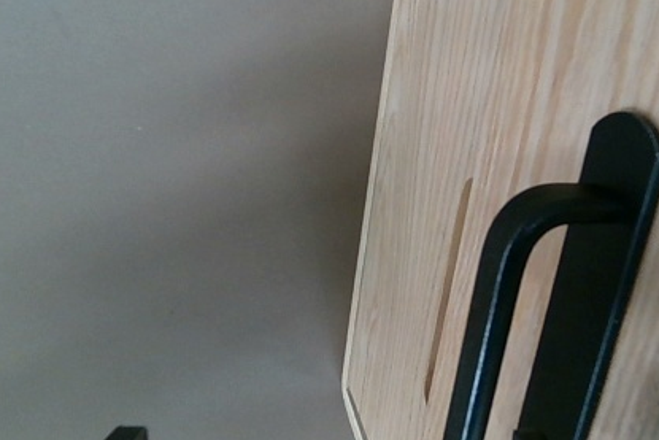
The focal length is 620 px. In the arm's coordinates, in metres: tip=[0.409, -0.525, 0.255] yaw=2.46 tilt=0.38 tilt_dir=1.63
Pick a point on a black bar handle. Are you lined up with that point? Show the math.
Black bar handle: at (494, 362)
Where the gripper would land: (244, 131)
Offset right in the picture ≈ 0.044 m
Offset up in the picture ≈ 0.010 m, ignoring height (the point only appears below the landing spot because of the viewpoint)
Picture right, in the arm's axes = (cos(yaw), sin(yaw)) = (cos(2.46), sin(2.46)) = (-0.777, 0.630)
Picture up, in the arm's axes = (-sin(yaw), cos(yaw)) = (-0.630, -0.777)
Move = offset right * picture right + offset up * picture up = 0.044 * (-0.777, 0.630) + 0.010 * (-0.630, -0.777) = (-0.040, 0.020) m
Goal = tip + move = (0.409, -0.525) + (-0.040, 0.020) = (0.369, -0.505) m
Length of the move = sqrt((-0.040)^2 + 0.020^2) = 0.045 m
Lined up (within 0.02 m)? 0.045 >= 0.02, so no
